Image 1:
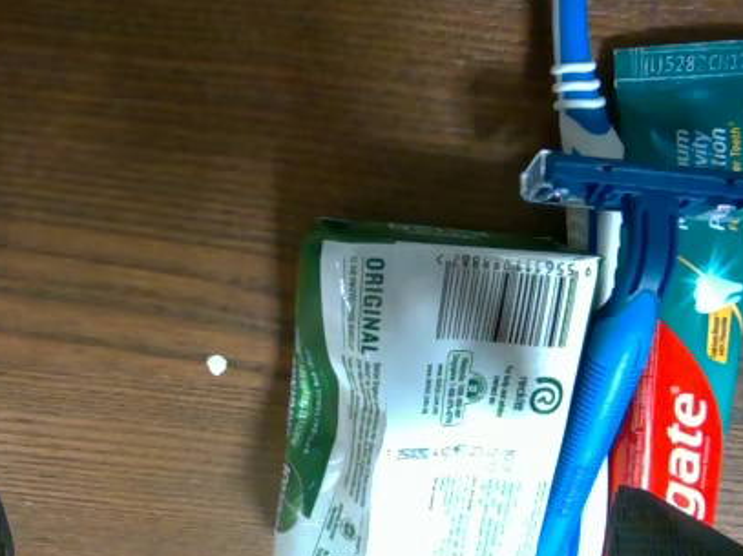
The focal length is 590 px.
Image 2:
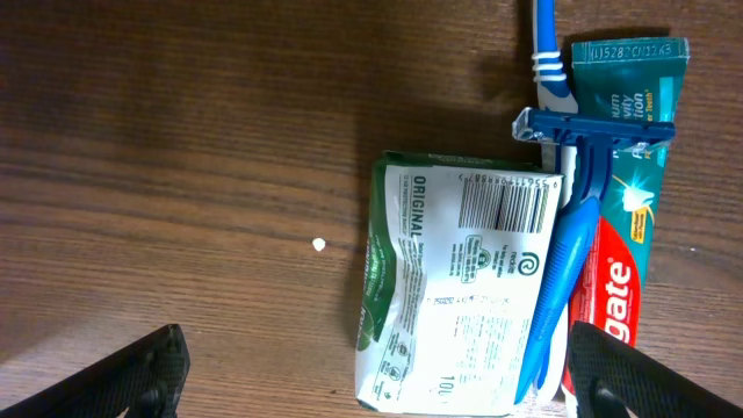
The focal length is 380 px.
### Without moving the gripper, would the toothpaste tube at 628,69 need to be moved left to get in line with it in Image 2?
yes

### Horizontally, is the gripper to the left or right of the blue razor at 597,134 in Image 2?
left

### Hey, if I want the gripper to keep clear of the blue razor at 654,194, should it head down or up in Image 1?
down

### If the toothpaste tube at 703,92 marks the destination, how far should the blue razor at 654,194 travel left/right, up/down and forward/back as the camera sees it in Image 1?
1.7 cm right, 2.3 cm up, 1.1 cm forward

